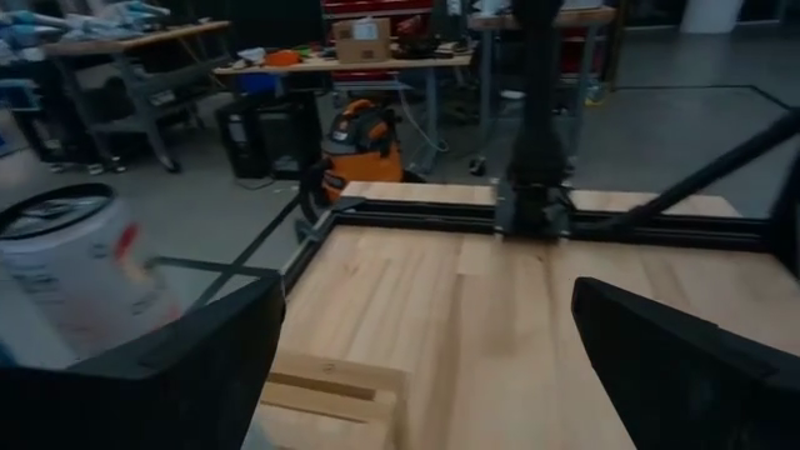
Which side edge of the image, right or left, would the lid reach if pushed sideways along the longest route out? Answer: right
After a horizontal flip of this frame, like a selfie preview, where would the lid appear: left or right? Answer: right
